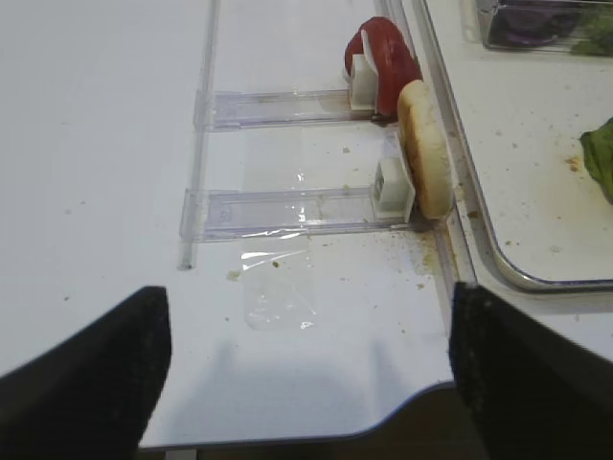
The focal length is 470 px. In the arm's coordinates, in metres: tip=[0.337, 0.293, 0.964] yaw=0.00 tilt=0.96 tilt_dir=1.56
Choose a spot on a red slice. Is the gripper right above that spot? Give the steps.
Red slice: at (397, 67)
Going straight down, the gripper lands at: (304, 422)
Gap right in the image ≈ 0.065 m
Gap up in the image ≈ 0.222 m
Image right, in the arm's axes = (cos(yaw), sin(yaw)) = (cos(0.00), sin(0.00)) = (1.000, 0.000)
Image up, in the arm's axes = (-sin(yaw), cos(yaw)) = (0.000, 1.000)
Move = gap right × image right + gap up × image up = 0.065 × (1.000, 0.000) + 0.222 × (0.000, 1.000) = (0.065, 0.222) m
Target = tip + move = (0.337, 0.293) + (0.065, 0.222) = (0.402, 0.515) m
Length of the move = √(0.065² + 0.222²) = 0.231 m
Lined up (within 0.02 m)? 0.231 ≥ 0.02, so no
